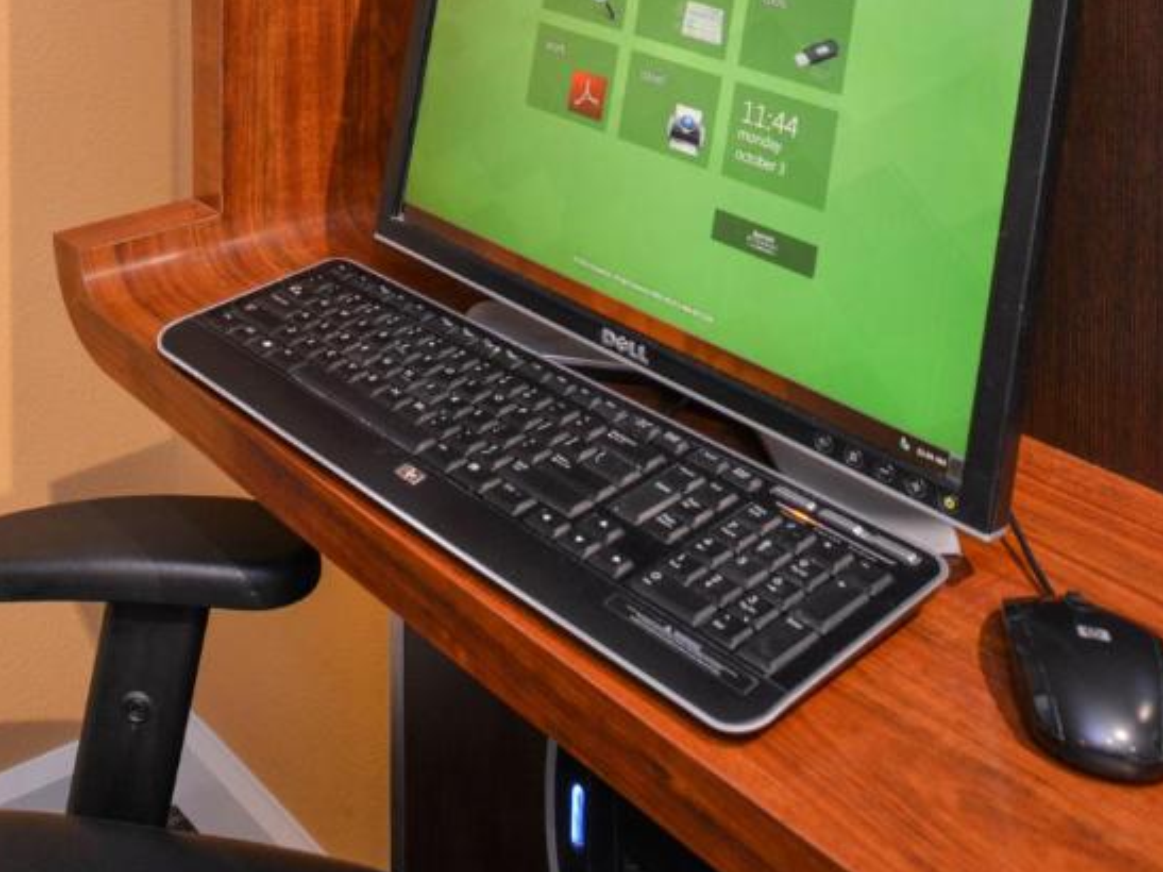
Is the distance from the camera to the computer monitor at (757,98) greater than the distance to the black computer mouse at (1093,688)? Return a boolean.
True
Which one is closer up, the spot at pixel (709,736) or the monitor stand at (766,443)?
The spot at pixel (709,736).
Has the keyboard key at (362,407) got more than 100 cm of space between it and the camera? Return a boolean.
True
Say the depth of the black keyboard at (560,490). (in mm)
~1415 mm.
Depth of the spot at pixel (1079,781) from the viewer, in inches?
~48.6 in.
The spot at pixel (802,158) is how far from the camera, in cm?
~144.2 cm.
